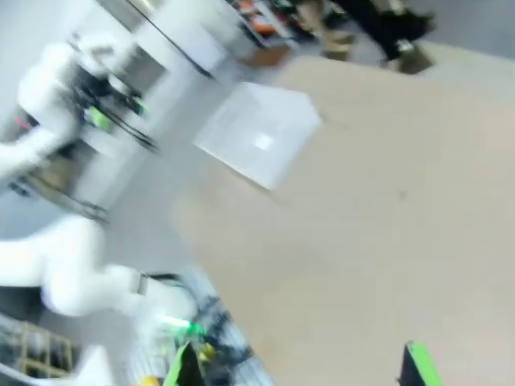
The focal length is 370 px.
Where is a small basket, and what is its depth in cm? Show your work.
Position in the image: (260, 136)
Endpoints: (231, 167), (287, 90)
Apparent span = √((287 − 231)² + (167 − 90)²) = 95 px
True span ≈ 23.0 cm
Distance from the camera = focal length × true span / apparent span = 370 × 23.0 / 95 = 89.6 cm
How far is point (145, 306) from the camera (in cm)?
83.8
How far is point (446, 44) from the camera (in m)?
1.854
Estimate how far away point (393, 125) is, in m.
0.644
